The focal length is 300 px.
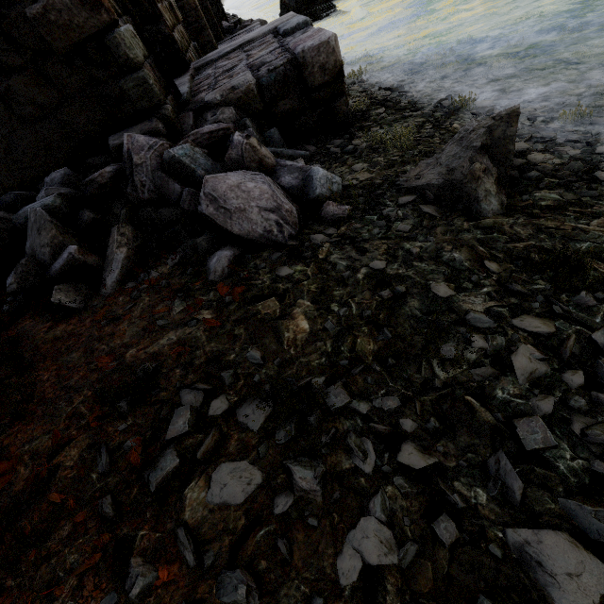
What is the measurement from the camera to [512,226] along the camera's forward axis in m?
2.37

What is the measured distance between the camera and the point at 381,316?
1921mm

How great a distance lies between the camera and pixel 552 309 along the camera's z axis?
1.74 m

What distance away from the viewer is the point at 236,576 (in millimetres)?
1072

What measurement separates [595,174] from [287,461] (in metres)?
3.46

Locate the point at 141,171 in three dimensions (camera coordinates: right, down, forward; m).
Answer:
(-1.66, -1.35, 3.12)

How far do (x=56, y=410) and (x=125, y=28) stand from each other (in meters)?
4.06

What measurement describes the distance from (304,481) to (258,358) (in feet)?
2.33

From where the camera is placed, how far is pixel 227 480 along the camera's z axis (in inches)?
52.1

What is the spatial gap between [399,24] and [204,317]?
651 inches

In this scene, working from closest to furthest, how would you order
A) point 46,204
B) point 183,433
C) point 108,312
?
point 183,433 < point 108,312 < point 46,204

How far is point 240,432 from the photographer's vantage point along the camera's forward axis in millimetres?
1503

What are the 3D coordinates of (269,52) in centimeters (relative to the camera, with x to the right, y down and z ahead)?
(-50, -386, 467)

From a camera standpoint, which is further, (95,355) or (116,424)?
(95,355)

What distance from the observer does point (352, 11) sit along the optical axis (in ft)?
59.7

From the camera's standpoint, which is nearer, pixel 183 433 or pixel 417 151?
pixel 183 433

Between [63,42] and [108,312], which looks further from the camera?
[63,42]

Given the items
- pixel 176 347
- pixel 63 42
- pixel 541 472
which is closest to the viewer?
pixel 541 472

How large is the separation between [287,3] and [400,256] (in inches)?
1204

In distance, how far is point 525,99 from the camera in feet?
14.2

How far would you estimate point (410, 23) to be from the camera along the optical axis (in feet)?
40.0

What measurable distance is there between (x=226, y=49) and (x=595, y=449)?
7.79m

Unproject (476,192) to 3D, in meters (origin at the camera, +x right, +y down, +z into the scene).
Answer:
(1.47, -0.93, 2.54)
